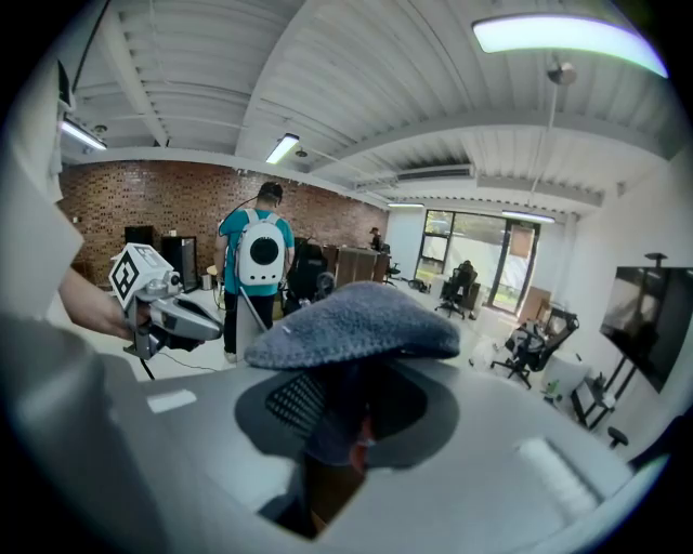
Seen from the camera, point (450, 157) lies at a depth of 2.09 m.
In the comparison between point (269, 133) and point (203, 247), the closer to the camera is point (269, 133).
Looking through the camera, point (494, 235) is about 3.57 m away.
